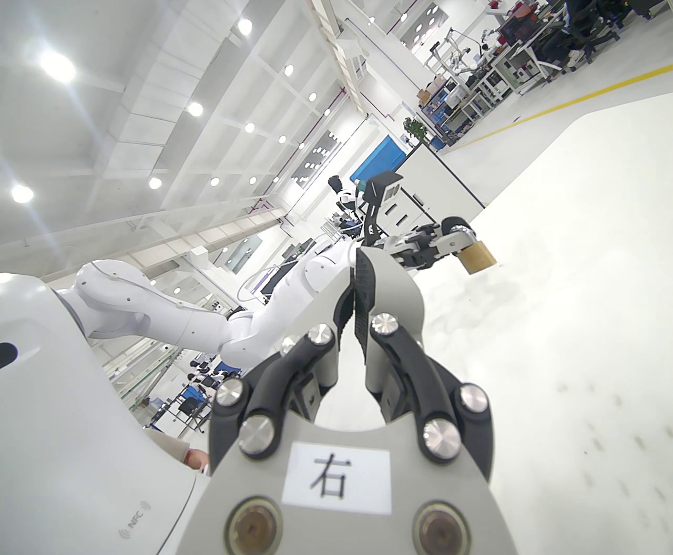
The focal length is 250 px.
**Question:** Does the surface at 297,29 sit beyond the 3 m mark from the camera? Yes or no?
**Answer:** yes

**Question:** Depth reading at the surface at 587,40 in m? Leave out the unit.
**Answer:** 2.73

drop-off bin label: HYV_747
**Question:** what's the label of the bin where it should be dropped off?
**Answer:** the drop-off bin label is HYV_747.

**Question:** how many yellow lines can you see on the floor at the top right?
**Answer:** there's one yellow line on the floor.

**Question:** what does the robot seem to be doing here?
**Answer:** handling a tan block over a white table

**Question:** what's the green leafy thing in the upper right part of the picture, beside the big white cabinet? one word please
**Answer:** plant

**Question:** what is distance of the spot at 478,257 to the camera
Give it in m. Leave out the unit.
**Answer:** 0.32

